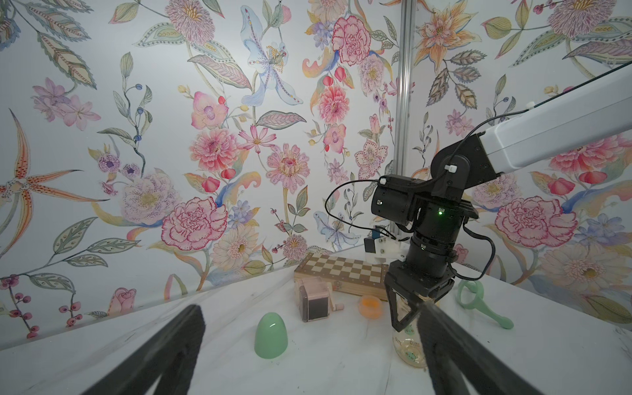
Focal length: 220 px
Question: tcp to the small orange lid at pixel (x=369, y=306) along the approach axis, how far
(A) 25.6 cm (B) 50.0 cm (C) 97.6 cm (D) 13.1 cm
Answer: (A) 25.6 cm

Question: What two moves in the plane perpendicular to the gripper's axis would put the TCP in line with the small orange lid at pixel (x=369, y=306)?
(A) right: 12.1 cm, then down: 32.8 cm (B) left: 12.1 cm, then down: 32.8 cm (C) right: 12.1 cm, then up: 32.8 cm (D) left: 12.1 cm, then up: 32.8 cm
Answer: (A) right: 12.1 cm, then down: 32.8 cm

